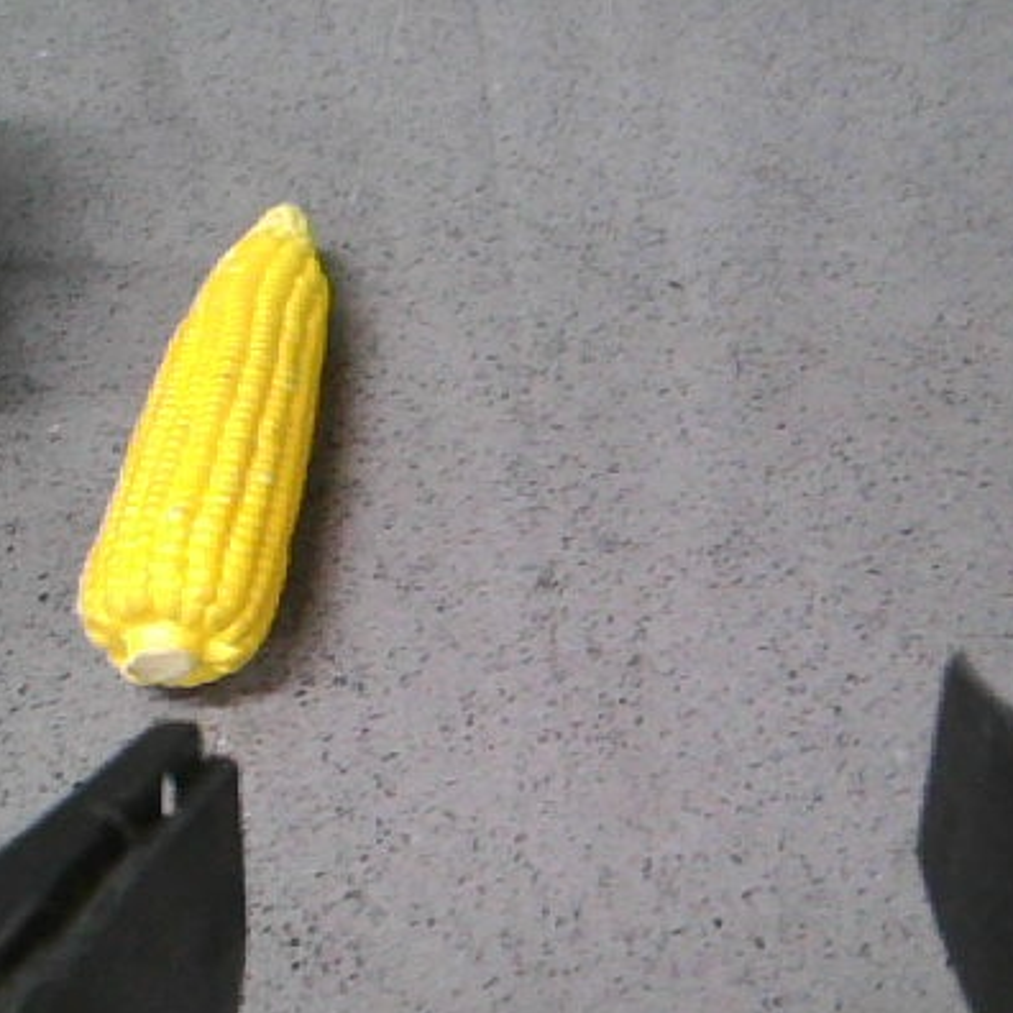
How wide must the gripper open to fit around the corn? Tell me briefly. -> Probably around 0.048 m.
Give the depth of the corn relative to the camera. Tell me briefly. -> Depth: 0.313 m.
